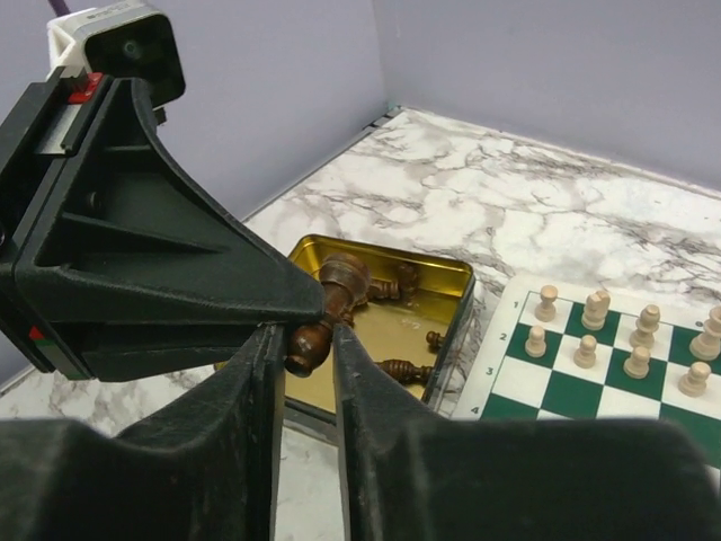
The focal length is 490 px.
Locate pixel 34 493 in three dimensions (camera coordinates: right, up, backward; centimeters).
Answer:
(-2.1, -1.4, -3.0)

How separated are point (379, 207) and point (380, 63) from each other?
284 millimetres

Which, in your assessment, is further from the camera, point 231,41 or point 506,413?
point 231,41

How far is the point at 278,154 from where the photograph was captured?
0.675 m

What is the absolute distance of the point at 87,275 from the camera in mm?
126

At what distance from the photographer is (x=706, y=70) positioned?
1.496 ft

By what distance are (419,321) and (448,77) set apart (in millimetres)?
381

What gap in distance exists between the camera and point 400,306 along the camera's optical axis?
1.526 feet

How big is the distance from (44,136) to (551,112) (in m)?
0.565

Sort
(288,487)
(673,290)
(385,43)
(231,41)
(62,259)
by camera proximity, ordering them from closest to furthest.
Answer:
(62,259) → (288,487) → (673,290) → (231,41) → (385,43)

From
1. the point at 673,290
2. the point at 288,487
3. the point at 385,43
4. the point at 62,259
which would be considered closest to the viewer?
the point at 62,259

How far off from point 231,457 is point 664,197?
0.562m

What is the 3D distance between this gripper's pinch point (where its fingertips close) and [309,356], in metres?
0.011

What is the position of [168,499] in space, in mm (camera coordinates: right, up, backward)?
(-19, -23, -47)

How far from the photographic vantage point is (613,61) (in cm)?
50.7

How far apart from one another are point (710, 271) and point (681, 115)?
6.32 inches

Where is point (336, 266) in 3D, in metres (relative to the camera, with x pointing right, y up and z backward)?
(-0.008, 0.001, -0.159)

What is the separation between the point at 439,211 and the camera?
55.5 cm

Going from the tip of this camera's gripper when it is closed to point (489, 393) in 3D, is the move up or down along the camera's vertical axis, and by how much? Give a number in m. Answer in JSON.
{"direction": "down", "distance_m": 0.077}

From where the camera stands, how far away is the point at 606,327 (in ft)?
1.364

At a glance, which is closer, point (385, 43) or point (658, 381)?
point (658, 381)

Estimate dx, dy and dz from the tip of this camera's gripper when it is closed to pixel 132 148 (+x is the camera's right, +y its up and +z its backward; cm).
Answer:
(-6.2, 6.2, -1.4)

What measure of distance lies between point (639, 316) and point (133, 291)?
1.349 ft

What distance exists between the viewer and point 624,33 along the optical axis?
484 millimetres

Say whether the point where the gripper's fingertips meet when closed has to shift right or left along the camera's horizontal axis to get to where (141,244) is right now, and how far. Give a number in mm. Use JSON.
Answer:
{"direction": "left", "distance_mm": 51}

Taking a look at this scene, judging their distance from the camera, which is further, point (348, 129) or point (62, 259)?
point (348, 129)

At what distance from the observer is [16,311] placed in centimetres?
13.6
